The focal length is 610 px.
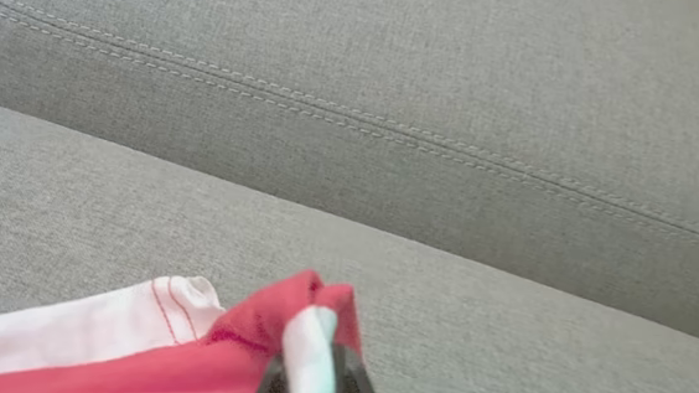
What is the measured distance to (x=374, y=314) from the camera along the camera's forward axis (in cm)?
20.1

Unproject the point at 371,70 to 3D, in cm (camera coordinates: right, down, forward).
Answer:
(1.1, -6.7, 35.6)

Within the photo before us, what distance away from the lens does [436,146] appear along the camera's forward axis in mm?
344

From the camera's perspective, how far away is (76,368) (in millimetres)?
139

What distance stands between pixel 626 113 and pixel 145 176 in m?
0.28

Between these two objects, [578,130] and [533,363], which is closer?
[533,363]

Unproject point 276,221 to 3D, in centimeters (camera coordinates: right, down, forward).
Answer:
(-2.7, 0.9, 22.9)

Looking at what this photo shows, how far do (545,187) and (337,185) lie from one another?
0.11 meters

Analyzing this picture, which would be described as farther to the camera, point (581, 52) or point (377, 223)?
point (581, 52)

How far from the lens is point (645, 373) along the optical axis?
218mm

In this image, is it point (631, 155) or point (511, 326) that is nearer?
point (511, 326)

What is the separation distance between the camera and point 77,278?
0.18 m

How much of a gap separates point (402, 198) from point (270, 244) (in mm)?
136

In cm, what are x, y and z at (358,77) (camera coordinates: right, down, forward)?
(0.4, -6.3, 35.2)

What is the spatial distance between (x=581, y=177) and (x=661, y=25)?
191 millimetres

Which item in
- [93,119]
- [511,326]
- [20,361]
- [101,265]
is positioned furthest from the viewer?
[93,119]

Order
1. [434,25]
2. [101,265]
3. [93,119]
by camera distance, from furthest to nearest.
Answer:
[434,25], [93,119], [101,265]

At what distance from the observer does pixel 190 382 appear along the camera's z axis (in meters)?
0.14

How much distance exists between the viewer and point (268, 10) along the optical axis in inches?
14.32

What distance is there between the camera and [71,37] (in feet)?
1.11

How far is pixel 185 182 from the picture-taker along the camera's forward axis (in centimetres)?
23.3

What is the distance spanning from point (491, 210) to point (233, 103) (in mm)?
150

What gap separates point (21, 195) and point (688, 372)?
0.24 metres
